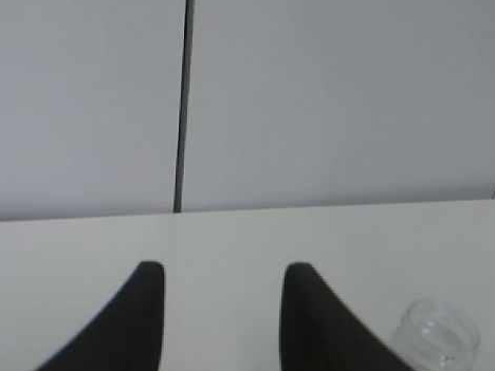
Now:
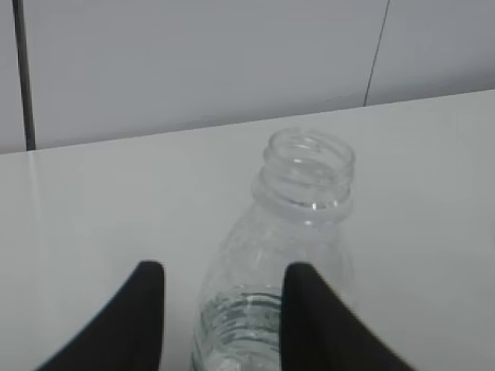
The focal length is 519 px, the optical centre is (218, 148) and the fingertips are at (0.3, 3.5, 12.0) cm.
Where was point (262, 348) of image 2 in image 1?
out of view
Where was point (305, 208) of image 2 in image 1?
[434, 362]
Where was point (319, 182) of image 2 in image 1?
[448, 346]
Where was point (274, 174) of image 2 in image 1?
[409, 332]
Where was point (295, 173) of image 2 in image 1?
[428, 333]
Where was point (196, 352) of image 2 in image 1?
out of view
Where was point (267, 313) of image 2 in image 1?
out of view
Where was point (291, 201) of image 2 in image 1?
[423, 355]
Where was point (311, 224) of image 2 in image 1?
out of view
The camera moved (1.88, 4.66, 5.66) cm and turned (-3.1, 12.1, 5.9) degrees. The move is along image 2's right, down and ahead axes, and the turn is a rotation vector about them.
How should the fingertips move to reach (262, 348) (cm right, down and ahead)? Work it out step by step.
In image 1: out of view, so can't triangulate
Depth ≈ 18.1 cm
Right of the camera = (x - centre x) · depth / focal length = (262 - 218) · 18.1 / 519 = 1.5 cm
Down from the camera = (y - centre y) · depth / focal length = (348 - 148) · 18.1 / 519 = 7.0 cm
Offset = (right, down, depth) - fingertips = (1.5, 7.0, 18.1) - (0.3, 3.5, 12.0) = (1.2, 3.5, 6.1) cm
Is that point where the fingertips would close? no
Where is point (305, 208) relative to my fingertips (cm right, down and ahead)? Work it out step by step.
In image 1: (434, 362)
Lens distortion: small
Corrected for the turn = (434, 362) rotated by (3.1, -12.1, -5.9) degrees = (329, 301)
Disparity in y = 301 - 208 = 93 px
Pixels from centre = 301 - 148 = 153 px
Depth = (focal length · move down - pixels from centre · move ahead) / disparity = (519 · 4.66 - 153 · 5.66) / 93 = (2418.54 - 865.98) / 93 = 1552.56 / 93 = 16.7 cm
Right of the camera = (x - centre x) · depth / focal length = (305 - 218) · 16.7 / 519 = 2.8 cm
Down from the camera = (y - centre y) · depth / focal length = (208 - 148) · 16.7 / 519 = 1.9 cm
Offset = (right, down, depth) - fingertips = (2.8, 1.9, 16.7) - (0.3, 3.5, 12.0) = (2.5, -1.6, 4.7) cm
Is that point where the fingertips would close? no
